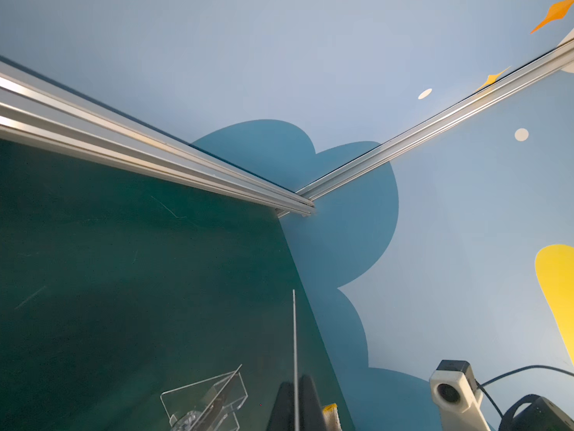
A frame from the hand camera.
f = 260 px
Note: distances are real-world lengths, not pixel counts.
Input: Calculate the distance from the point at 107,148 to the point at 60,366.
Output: 0.163 m
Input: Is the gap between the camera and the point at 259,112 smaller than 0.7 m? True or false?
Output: true
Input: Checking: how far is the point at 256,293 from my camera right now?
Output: 0.474 m
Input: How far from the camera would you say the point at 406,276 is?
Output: 0.650 m
